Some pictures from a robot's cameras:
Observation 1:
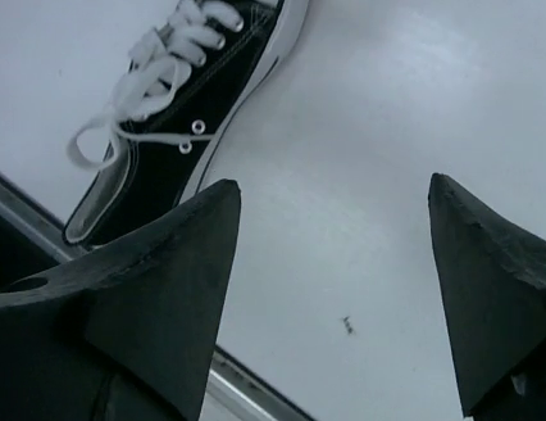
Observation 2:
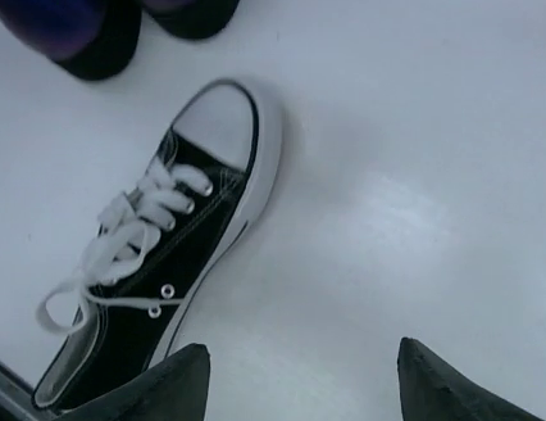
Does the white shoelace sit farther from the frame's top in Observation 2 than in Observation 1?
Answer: Yes.
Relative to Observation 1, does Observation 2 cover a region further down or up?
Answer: Up.
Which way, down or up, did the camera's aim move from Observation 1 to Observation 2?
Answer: Up.
